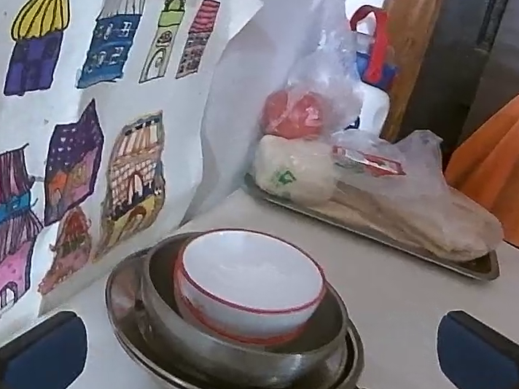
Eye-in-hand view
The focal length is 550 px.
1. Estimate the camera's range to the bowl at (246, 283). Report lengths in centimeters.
The bowl at (246, 283) sits about 31.3 centimeters away.
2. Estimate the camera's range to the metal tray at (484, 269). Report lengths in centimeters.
The metal tray at (484, 269) sits about 57.0 centimeters away.
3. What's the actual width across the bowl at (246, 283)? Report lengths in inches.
Around 3.4 inches across.
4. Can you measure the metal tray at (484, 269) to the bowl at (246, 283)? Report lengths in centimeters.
Straight line: 36.7 centimeters.
